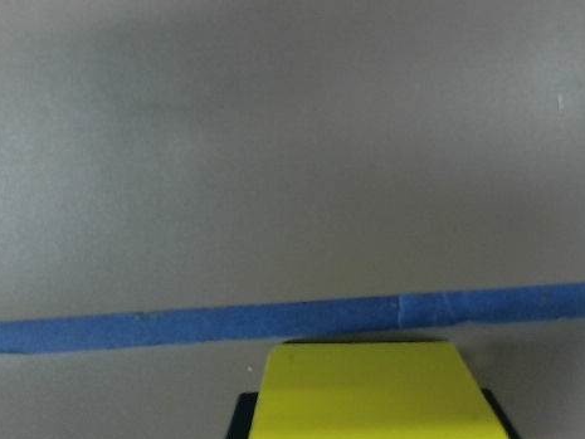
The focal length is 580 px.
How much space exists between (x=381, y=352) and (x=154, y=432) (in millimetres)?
70

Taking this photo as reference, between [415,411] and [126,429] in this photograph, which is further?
[126,429]

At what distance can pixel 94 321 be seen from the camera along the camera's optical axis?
6.49 inches

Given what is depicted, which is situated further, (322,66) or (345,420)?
(322,66)

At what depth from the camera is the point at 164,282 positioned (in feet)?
0.53

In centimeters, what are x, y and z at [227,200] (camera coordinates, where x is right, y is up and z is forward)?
(-1.8, 0.5, 15.8)

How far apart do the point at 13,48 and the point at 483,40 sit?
0.12m

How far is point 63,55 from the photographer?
154 millimetres

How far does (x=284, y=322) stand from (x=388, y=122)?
0.06m

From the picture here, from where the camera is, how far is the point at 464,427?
11.3cm

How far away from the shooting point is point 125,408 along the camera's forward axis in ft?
0.55

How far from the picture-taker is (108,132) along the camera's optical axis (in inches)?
6.17

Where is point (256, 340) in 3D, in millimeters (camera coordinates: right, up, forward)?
(-10, -34, 164)

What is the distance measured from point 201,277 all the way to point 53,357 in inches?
1.90

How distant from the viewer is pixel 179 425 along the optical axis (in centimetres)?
16.9

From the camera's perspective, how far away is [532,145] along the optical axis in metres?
0.15

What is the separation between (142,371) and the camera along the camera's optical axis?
0.547 feet

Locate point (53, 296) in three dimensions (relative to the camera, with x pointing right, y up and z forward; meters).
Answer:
(-0.066, -0.021, 0.164)

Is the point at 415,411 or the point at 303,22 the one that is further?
the point at 303,22

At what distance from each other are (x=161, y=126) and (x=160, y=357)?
0.211ft

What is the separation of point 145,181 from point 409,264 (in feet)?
0.25
